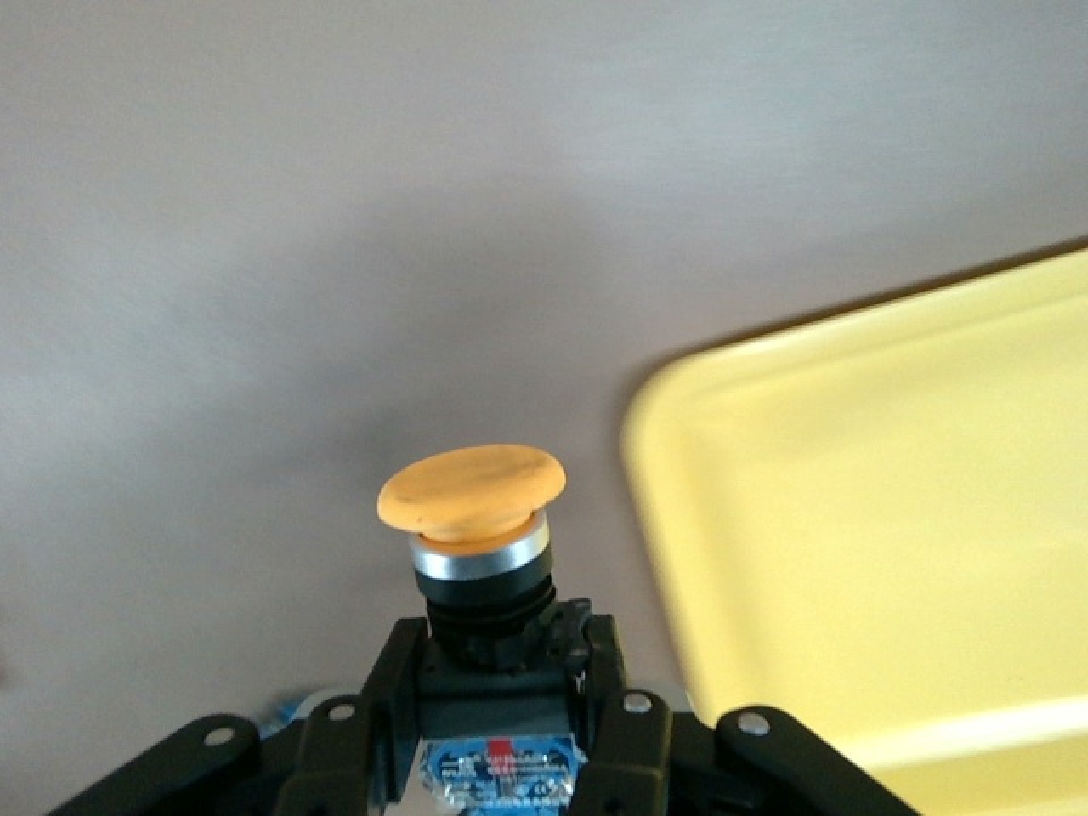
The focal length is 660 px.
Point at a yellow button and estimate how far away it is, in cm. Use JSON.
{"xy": [470, 493], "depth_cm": 13.6}
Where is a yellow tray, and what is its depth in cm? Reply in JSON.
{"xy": [859, 483], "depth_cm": 28.6}
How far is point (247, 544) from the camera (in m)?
0.317
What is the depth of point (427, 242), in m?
0.267
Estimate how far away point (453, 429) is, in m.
0.291
